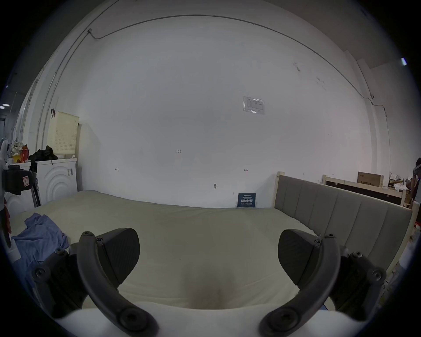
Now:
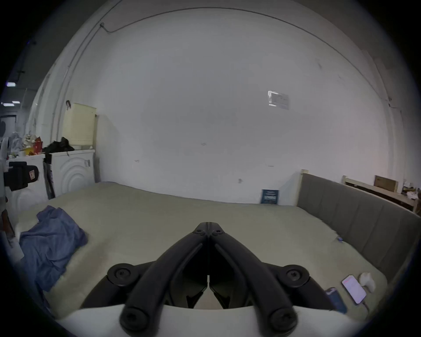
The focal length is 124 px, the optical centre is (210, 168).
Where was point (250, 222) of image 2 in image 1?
[224, 225]
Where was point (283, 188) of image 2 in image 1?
[259, 191]
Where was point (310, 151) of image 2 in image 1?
[286, 154]
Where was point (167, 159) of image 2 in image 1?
[144, 167]
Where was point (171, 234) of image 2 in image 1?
[146, 238]
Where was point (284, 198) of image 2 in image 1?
[261, 200]
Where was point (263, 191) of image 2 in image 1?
[240, 195]
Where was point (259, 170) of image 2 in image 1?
[234, 174]
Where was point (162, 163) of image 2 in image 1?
[140, 171]
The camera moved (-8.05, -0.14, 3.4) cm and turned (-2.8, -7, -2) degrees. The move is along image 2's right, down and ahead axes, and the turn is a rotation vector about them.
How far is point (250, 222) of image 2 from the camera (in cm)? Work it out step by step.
Match in image 1: (224, 225)
Lens distortion: too large to triangulate
Estimated depth: about 68.9 cm
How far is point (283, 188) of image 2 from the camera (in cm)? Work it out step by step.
Match in image 1: (259, 191)
Lens distortion: too large to triangulate
Estimated depth: about 103.1 cm
